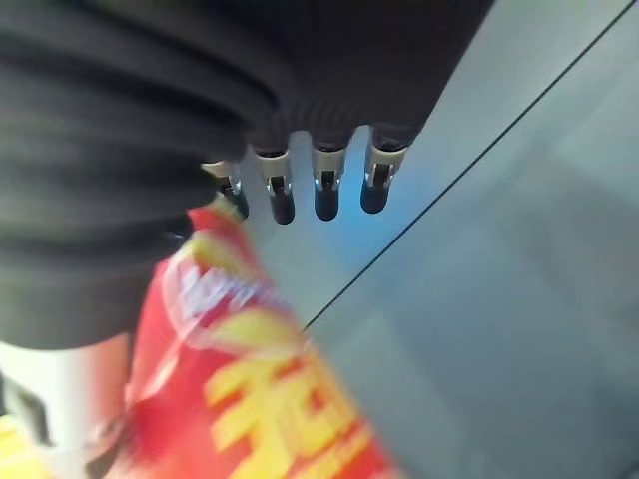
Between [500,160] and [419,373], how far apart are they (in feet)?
0.65

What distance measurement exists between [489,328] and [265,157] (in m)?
0.23

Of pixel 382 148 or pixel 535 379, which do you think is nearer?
pixel 382 148

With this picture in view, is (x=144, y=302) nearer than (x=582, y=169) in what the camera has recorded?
Yes

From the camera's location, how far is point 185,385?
0.358 feet

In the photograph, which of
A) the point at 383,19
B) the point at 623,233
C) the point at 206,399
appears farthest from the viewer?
the point at 623,233

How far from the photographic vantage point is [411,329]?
10.71 inches

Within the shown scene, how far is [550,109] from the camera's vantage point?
262 mm

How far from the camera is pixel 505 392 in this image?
23.1 cm

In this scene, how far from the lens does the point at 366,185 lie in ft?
0.45

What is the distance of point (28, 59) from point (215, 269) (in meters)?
0.10

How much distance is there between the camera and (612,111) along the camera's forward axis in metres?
0.24

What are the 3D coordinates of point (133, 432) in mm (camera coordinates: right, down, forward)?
(-60, 62, 110)

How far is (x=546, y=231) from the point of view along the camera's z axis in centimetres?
24.3

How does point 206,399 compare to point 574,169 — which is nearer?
point 206,399

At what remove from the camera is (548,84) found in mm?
266

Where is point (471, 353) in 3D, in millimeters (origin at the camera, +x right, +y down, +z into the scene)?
(132, 78, 247)

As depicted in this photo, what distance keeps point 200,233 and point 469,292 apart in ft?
0.73

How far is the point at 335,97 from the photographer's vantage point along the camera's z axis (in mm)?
64

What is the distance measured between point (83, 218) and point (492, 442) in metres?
0.29

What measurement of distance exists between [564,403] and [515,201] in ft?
0.51

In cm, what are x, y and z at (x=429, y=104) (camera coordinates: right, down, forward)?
(2.8, -3.3, 6.9)

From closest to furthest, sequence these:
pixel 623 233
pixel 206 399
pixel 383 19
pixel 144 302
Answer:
pixel 383 19, pixel 144 302, pixel 206 399, pixel 623 233
